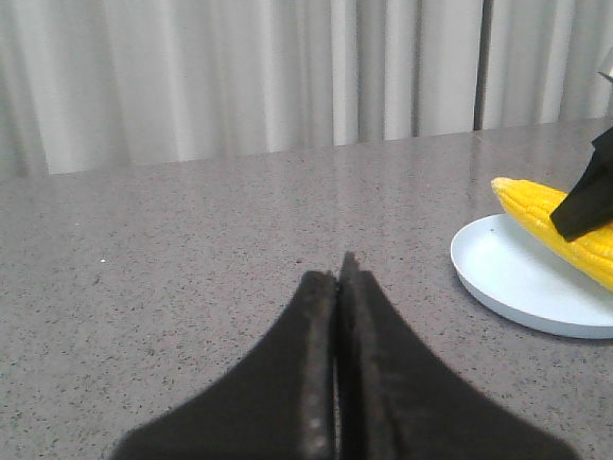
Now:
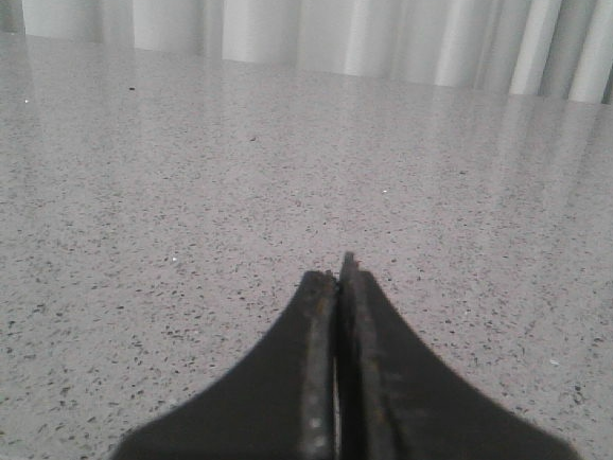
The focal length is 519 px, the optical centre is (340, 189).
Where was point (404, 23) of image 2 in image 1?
[225, 103]
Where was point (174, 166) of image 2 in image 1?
[20, 345]
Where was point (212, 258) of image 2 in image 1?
[77, 449]
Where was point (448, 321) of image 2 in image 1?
hidden
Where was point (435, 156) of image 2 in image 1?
[273, 248]
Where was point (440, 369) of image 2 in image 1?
on the gripper
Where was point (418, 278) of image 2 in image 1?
hidden
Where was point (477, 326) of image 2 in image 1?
hidden
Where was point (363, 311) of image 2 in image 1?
on the gripper
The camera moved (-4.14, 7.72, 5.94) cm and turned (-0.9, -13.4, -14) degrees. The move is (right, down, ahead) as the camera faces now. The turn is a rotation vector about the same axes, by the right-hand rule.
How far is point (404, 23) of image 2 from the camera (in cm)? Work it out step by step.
Same point in image 1: (225, 103)
Lens distortion: small
Without the rotation = (225, 103) rotated by (0.9, 13.4, 14) degrees = (372, 86)
Parallax in y = 86 − 23 = 63 px
Pixels from centre = 86 − 189 = -103 px
Depth = (focal length × move down − pixels from centre × move ahead) / parallax = (519 × 7.72 − (-103) × 5.94) / 63 = (4006.68 − (-611.82)) / 63 = 4618.5 / 63 = 73.3 cm
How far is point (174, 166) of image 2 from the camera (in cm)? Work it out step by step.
Same point in image 1: (20, 345)
Lens distortion: small
Without the rotation = (20, 345) rotated by (0.9, 13.4, 14) degrees = (146, 261)
Parallax in y = 261 − 166 = 95 px
Pixels from centre = 261 − 189 = 72 px
Depth = (focal length × move down − pixels from centre × move ahead) / parallax = (519 × 7.72 − 72 × 5.94) / 95 = (4006.68 − 427.68) / 95 = 3579 / 95 = 37.7 cm
